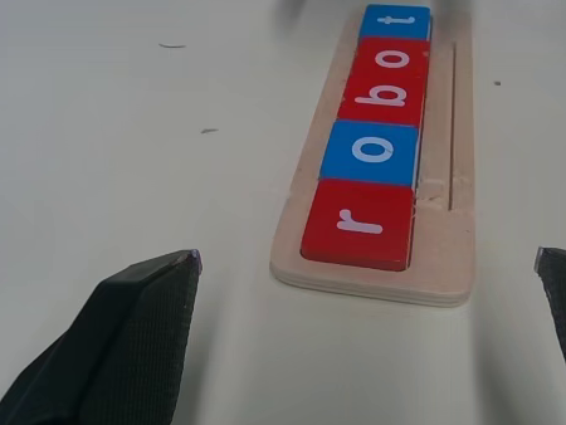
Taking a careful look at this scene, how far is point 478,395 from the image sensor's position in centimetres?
13.4

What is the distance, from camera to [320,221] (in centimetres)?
16.7

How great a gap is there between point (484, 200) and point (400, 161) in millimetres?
36

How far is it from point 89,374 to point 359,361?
0.096 m

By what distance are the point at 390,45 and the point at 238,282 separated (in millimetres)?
139

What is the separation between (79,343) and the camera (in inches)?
2.68

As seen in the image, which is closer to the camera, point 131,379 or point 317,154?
point 131,379

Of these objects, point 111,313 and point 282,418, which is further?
point 282,418

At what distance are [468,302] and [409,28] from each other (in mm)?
150

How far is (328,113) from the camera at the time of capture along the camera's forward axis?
0.717 feet

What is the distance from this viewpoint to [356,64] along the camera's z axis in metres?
0.227

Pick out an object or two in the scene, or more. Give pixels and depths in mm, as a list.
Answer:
- tray (455,169): 186 mm

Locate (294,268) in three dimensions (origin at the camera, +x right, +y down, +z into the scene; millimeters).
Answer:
(4, 18, 163)

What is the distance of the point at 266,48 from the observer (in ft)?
0.865

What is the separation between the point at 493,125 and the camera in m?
0.210

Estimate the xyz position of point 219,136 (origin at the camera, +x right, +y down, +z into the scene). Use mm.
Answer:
(-27, -33, 219)

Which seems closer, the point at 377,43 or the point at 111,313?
the point at 111,313

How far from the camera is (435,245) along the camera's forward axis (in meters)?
0.162
